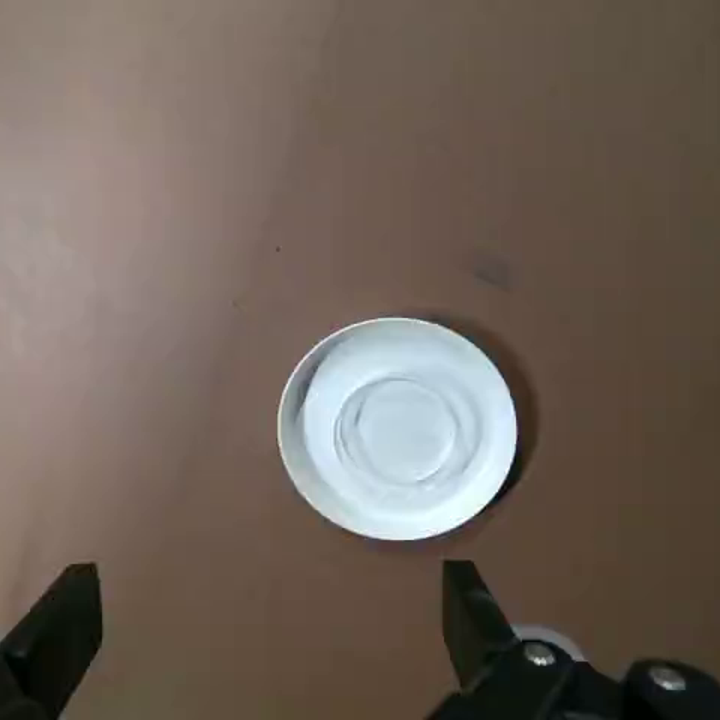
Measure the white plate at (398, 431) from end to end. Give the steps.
Actual span ≈ 18.3 cm
Opposite edges: (278, 429), (516, 429)
Apparent span = 516 − 278 = 238 px
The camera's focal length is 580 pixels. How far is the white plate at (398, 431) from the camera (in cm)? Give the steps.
Distance from the camera = focal length × actual span ÷ apparent span = 580 × 18.3 ÷ 238 = 44.6 cm
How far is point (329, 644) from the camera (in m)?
0.53
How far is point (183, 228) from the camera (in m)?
0.46
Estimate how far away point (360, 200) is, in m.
0.43
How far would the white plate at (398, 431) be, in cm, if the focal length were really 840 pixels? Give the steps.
Distance from the camera = focal length × actual span ÷ apparent span = 840 × 18.3 ÷ 238 = 64.6 cm
